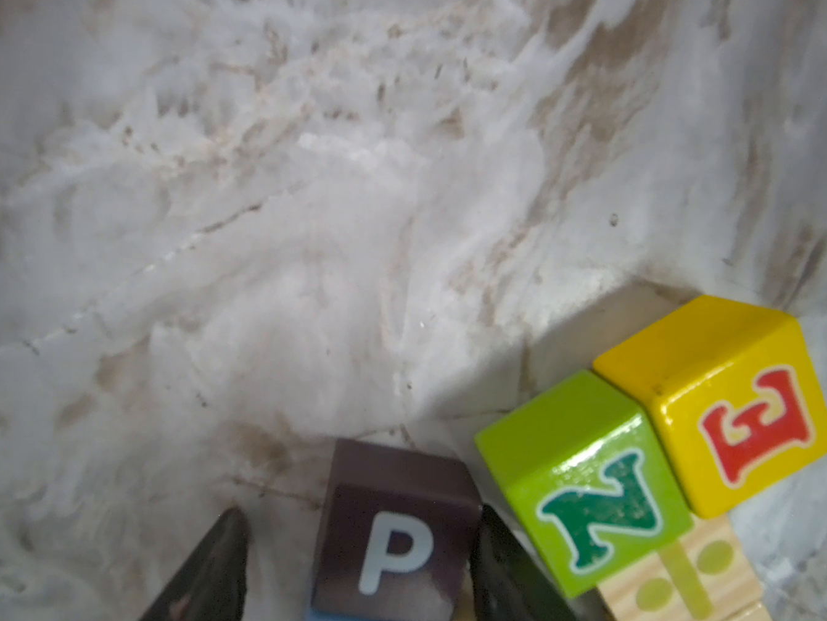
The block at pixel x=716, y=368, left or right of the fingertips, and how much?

Right by 6.5 centimetres.

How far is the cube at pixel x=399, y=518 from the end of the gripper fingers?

Around 1.7 centimetres.

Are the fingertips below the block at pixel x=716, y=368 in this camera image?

Yes.

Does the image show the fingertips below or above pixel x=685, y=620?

Above.

